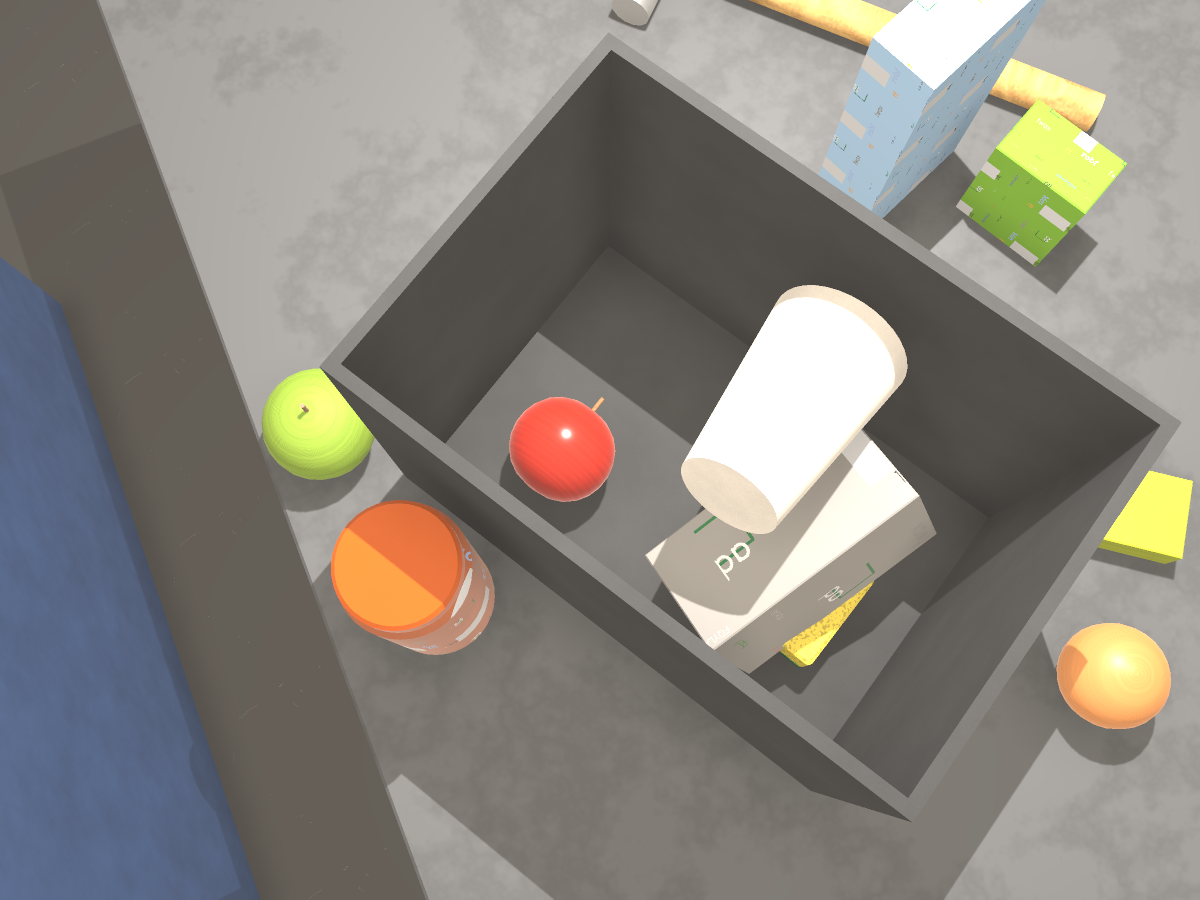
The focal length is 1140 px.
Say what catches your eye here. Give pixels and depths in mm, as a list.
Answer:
- box [1039, 182]: 658 mm

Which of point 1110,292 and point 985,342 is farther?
point 1110,292

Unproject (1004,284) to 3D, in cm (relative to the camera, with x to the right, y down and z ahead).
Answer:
(25.6, -10.5, 72.4)

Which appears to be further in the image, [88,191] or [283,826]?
[88,191]

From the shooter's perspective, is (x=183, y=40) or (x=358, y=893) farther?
(x=358, y=893)

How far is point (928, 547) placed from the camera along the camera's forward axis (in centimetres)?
68.2

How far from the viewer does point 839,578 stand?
0.599m

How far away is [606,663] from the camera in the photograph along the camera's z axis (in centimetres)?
66.9

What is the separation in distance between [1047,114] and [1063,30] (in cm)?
14.2

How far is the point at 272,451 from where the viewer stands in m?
0.655

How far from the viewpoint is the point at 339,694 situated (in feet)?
4.115

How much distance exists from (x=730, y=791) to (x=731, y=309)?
27.9 centimetres

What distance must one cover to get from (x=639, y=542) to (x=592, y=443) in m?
0.078

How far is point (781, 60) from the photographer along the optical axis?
2.498 ft

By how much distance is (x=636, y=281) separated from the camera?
722mm

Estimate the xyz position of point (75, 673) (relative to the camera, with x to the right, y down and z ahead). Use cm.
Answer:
(-45.2, 19.3, 98.7)

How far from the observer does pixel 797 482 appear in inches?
20.48

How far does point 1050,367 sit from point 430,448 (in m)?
0.268
